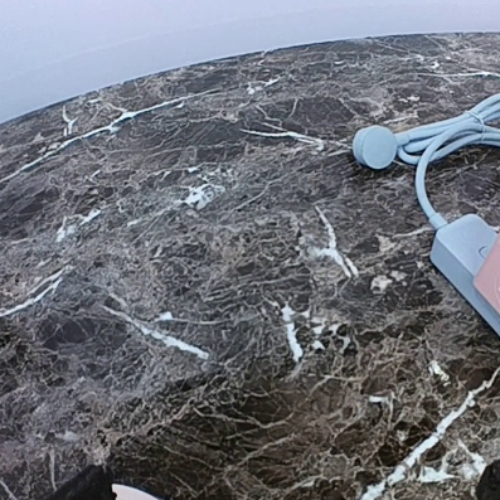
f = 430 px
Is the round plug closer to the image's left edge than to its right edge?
No.
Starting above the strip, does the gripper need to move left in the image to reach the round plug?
Yes.
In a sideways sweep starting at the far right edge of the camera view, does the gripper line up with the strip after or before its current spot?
Before.
